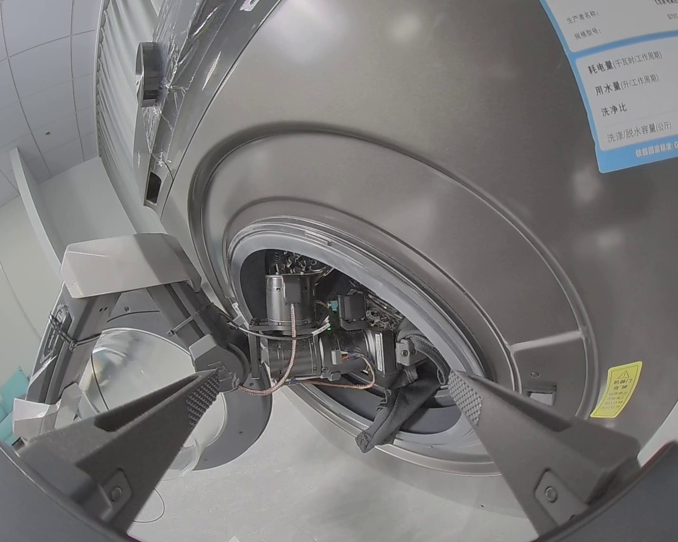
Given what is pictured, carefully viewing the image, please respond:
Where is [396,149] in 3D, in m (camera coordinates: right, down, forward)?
(0.024, -0.049, 0.093)

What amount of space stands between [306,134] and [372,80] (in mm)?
47

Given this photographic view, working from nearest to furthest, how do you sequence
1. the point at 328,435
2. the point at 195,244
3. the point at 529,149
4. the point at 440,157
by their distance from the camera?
the point at 529,149 < the point at 440,157 < the point at 195,244 < the point at 328,435

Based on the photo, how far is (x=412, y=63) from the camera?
66 mm

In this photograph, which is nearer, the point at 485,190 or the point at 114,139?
the point at 485,190

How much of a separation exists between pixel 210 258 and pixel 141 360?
22.6 centimetres

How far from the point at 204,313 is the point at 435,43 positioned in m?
0.29

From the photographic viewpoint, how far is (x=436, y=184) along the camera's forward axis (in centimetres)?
9.4

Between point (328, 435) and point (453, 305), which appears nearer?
point (453, 305)

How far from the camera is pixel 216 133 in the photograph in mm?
144

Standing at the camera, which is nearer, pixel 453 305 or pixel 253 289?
pixel 453 305

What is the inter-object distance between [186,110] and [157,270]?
0.517ft

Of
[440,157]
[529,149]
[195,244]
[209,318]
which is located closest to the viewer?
[529,149]

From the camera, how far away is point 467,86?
0.06m

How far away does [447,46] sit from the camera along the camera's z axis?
0.185 ft

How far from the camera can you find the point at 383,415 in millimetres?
278

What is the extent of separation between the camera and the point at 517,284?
9.9 cm

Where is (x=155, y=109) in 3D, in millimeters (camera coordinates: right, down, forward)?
(-165, -142, 159)

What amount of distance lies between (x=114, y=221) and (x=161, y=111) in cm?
433.1

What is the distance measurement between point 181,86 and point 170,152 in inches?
3.52

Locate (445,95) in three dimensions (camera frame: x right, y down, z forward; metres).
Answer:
(0.037, -0.059, 0.068)

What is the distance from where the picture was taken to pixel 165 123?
0.542 ft

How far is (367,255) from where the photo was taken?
141mm
